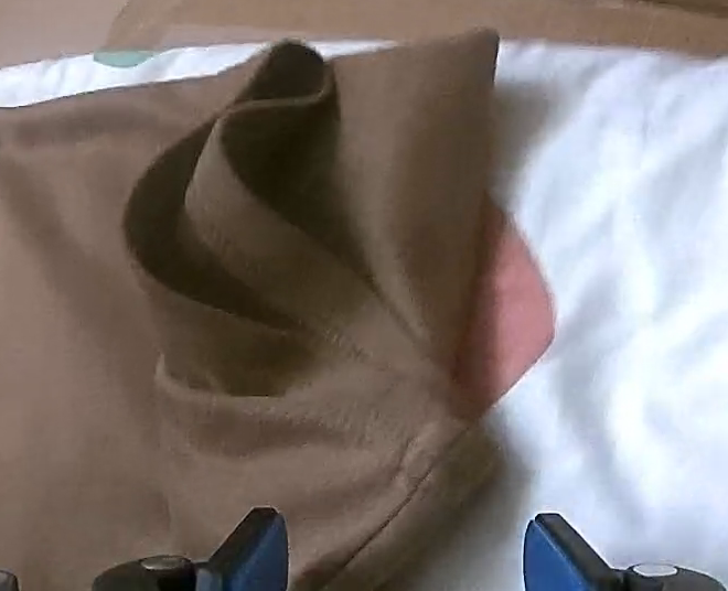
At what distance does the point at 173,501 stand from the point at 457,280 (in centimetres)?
9.3

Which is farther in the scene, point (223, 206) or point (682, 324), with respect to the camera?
point (223, 206)

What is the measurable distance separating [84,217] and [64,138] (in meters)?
0.05

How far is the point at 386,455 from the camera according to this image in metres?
0.18

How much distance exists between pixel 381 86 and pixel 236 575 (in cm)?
15.2

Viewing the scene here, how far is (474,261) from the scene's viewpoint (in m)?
0.21

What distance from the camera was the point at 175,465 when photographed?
20.9 centimetres

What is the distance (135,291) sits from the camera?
250 mm

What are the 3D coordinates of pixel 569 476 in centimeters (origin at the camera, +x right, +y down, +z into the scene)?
(4.4, 3.9, 17.2)

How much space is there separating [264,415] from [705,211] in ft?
0.38

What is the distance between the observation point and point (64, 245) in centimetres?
27.4

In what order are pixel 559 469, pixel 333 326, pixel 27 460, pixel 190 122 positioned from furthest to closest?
pixel 190 122 → pixel 27 460 → pixel 333 326 → pixel 559 469

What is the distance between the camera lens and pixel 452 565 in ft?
0.57

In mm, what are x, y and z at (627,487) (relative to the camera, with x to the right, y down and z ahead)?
(56, 41, 166)

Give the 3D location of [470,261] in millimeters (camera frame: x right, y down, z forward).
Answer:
(26, -8, 205)

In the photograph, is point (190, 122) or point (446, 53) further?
point (190, 122)

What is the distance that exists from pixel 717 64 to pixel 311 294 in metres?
0.12

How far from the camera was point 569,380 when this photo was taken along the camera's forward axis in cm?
18.2

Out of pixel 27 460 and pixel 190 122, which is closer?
pixel 27 460

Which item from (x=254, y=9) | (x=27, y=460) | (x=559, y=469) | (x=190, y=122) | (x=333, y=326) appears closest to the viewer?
(x=559, y=469)

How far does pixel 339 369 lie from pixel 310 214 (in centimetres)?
4.2

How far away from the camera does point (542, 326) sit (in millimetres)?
190

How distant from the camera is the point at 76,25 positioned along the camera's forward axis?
15.37 inches
